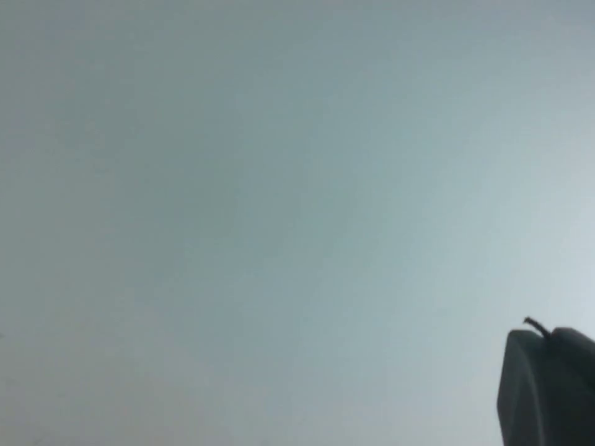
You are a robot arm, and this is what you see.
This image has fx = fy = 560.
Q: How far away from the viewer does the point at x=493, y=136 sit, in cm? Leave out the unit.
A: 81.9
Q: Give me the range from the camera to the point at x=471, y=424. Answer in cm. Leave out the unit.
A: 84.2
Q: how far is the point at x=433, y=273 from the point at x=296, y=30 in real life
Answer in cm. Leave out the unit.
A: 39.7
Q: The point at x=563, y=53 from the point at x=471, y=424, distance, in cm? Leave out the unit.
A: 57.9
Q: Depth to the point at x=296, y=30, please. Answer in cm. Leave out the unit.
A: 77.3
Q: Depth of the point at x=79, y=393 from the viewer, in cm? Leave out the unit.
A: 77.2
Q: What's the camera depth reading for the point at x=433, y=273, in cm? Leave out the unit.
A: 81.6
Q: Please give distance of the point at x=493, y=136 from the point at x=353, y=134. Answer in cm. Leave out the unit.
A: 21.3
